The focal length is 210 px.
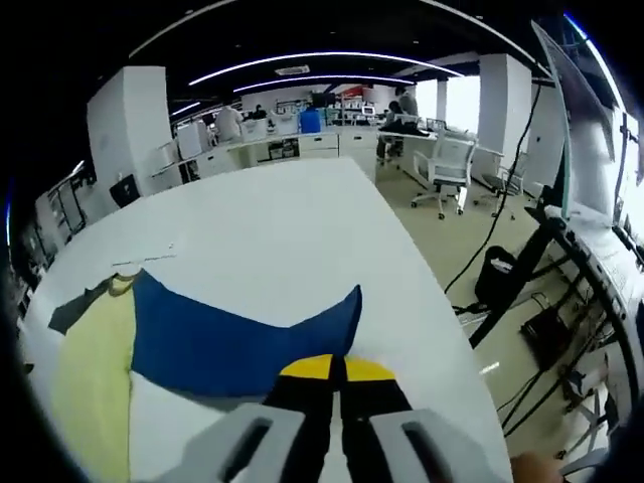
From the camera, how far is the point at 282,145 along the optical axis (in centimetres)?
426.7

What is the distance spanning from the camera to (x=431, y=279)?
0.27m

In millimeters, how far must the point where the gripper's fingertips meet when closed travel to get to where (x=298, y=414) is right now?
77

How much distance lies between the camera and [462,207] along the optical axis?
2112 millimetres

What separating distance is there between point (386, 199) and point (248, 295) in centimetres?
230.2

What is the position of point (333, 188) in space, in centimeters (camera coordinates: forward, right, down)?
(54.3, -0.1, -18.1)

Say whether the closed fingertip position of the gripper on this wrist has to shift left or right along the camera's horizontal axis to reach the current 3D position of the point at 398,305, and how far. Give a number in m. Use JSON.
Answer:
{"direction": "right", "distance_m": 0.067}

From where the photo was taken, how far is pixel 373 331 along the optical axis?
0.711ft

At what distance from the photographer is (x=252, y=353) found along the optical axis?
0.642ft

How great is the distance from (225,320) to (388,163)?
410.0cm

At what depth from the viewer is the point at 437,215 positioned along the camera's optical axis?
2.01 meters

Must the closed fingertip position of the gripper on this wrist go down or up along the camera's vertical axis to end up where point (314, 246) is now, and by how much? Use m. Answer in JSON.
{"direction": "up", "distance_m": 0.073}

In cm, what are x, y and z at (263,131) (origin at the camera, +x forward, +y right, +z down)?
(186.1, -74.3, -132.2)

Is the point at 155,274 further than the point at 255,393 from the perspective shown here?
Yes

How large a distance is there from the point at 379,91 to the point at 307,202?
6.01m

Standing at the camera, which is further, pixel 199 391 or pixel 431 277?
pixel 431 277

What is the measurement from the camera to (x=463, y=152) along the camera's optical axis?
1.65 m

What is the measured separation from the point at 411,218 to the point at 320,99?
4.71 meters

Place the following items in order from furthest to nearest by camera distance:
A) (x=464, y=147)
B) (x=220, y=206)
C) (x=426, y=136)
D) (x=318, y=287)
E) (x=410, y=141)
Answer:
(x=410, y=141), (x=426, y=136), (x=464, y=147), (x=220, y=206), (x=318, y=287)

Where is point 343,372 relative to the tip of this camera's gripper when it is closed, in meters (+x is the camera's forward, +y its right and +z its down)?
(-0.033, -0.006, 0.003)

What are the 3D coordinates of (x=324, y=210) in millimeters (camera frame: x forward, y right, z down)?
(440, -19, -97)

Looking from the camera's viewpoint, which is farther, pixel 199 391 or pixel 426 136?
pixel 426 136

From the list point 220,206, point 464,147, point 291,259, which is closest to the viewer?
point 291,259

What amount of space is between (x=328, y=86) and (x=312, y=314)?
6706mm

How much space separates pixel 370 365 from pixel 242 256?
0.969 ft

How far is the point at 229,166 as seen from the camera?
6.435 feet

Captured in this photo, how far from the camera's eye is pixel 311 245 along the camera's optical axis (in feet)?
1.14
